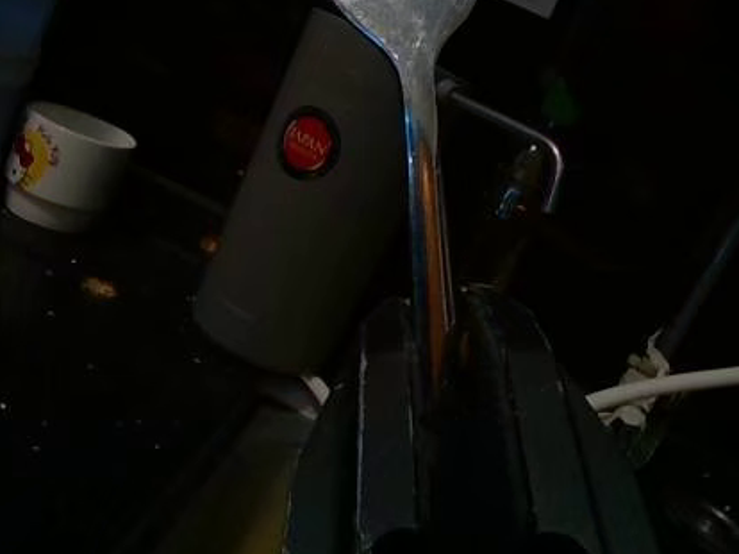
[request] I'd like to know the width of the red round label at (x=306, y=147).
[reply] 3.5 centimeters
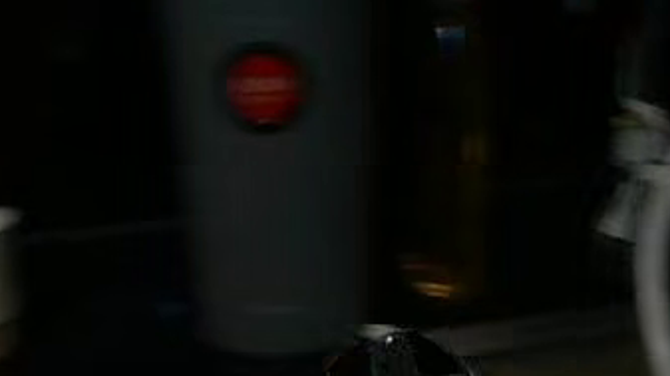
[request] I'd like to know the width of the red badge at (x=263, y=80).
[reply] 3.9 centimeters
